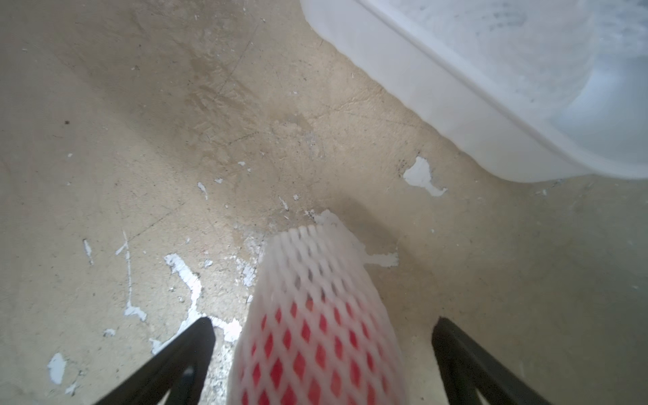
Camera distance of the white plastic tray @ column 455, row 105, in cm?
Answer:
12.4 cm.
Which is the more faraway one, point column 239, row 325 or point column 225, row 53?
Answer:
Point column 225, row 53.
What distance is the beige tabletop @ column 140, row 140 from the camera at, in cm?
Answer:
16.9 cm.
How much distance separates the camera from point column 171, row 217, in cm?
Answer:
16.1 cm.
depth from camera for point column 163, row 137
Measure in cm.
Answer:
16.9 cm.
